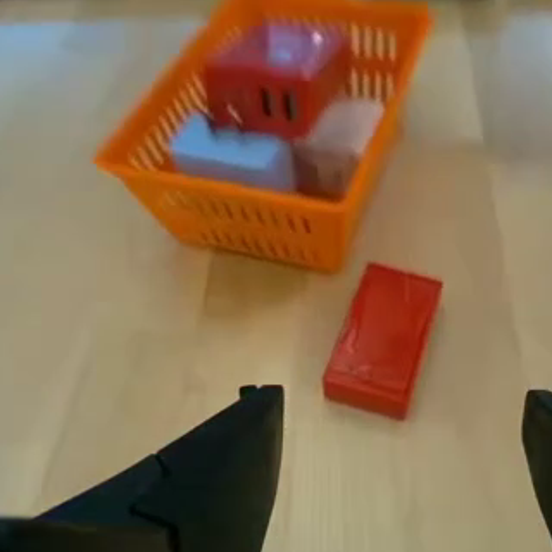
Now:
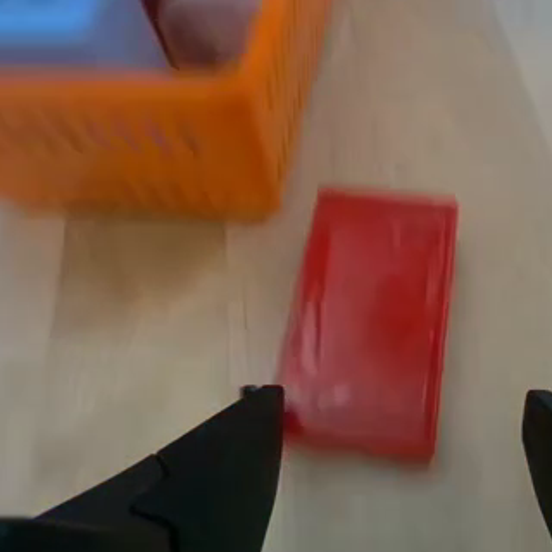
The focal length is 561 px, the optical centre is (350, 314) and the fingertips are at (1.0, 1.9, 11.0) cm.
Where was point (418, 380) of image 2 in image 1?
[405, 372]
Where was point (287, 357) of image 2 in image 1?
[337, 348]
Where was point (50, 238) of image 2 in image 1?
[203, 263]
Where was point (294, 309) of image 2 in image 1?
[344, 326]
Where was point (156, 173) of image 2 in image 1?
[277, 241]
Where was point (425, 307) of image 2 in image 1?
[415, 334]
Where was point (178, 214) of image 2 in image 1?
[280, 262]
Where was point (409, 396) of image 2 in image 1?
[398, 379]
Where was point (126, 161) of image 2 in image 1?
[262, 231]
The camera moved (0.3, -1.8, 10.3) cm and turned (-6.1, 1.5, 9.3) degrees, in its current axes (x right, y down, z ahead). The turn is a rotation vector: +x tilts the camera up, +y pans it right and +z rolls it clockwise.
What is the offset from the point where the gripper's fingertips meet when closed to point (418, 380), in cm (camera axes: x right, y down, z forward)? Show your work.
Match in image 1: (405, 372)
Lens distortion: small
Corrected for the turn = (405, 372) rotated by (6.1, -1.5, -9.3) degrees = (394, 304)
Disparity in y = 304 - 380 = -76 px
Pixels from centre = 304 - 314 = -10 px
Depth = (focal length · move down - pixels from centre · move ahead) / disparity = (561 · (-1.8) - (-10) · 10.3) / (-76) = (-1009.8 - (-103)) / (-76) = -906.8 / (-76) = 11.9 cm
Right of the camera = (x - centre x) · depth / focal length = (418 - 350) · 11.9 / 561 = 1.4 cm
Down from the camera = (y - centre y) · depth / focal length = (380 - 314) · 11.9 / 561 = 1.4 cm
Offset = (right, down, depth) - fingertips = (1.4, 1.4, 11.9) - (1.0, 1.9, 11.0) = (0.4, -0.5, 0.9) cm
Between the fingers? maybe
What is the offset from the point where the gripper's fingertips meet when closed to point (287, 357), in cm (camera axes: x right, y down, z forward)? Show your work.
Match in image 1: (337, 348)
Lens distortion: small
Corrected for the turn = (337, 348) rotated by (6.1, -1.5, -9.3) degrees = (323, 291)
Disparity in y = 291 - 357 = -66 px
Pixels from centre = 291 - 314 = -23 px
Depth = (focal length · move down - pixels from centre · move ahead) / disparity = (561 · (-1.8) - (-23) · 10.3) / (-66) = (-1009.8 - (-236.9)) / (-66) = -772.9 / (-66) = 11.7 cm
Right of the camera = (x - centre x) · depth / focal length = (287 - 350) · 11.7 / 561 = -1.3 cm
Down from the camera = (y - centre y) · depth / focal length = (357 - 314) · 11.7 / 561 = 0.9 cm
Offset = (right, down, depth) - fingertips = (-1.3, 0.9, 11.7) - (1.0, 1.9, 11.0) = (-2.3, -1.0, 0.7) cm
Between the fingers? maybe
